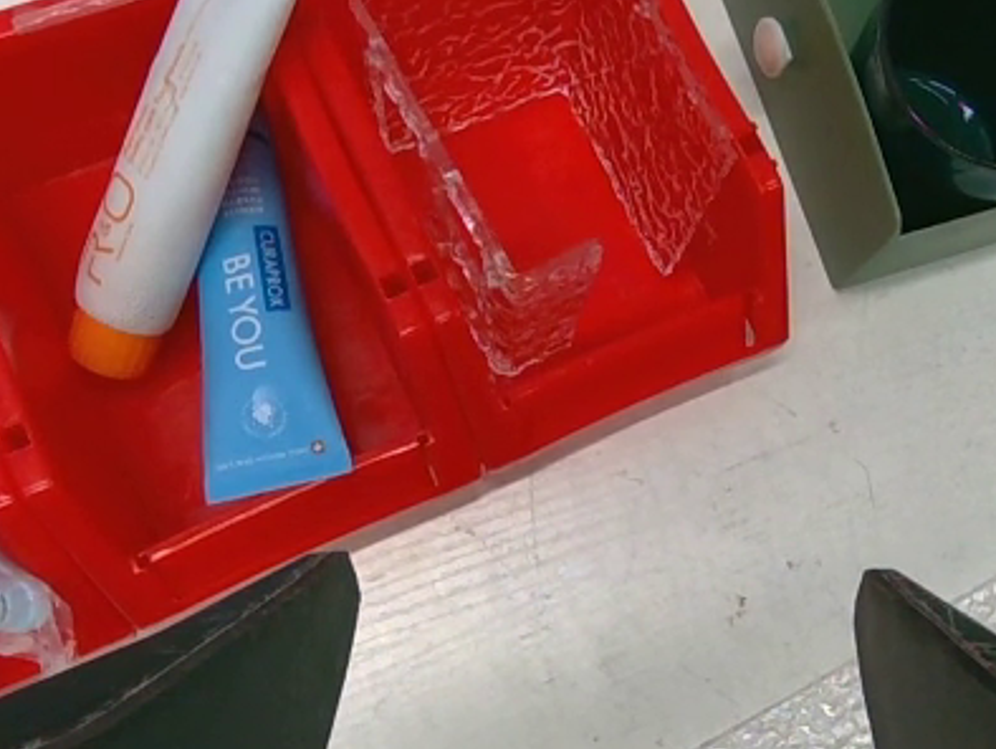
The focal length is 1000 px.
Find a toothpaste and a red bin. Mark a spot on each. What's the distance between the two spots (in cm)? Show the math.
Toothpaste: at (183, 94), depth ≈ 29.1 cm
Red bin: at (590, 375), depth ≈ 33.4 cm
Offset across the image ≈ 14.3 cm
Depth offset = 33.4 − 29.1 = 4.3 cm
Total distance = √(offset across the image² + depth offset²) = √(14.3² + 4.3²) = 14.9 cm
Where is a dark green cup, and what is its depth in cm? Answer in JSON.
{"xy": [994, 69], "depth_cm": 38.1}
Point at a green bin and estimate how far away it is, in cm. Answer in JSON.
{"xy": [807, 82], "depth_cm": 36.3}
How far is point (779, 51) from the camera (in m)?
0.367
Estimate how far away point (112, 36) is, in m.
0.302
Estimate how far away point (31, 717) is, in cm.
8.5
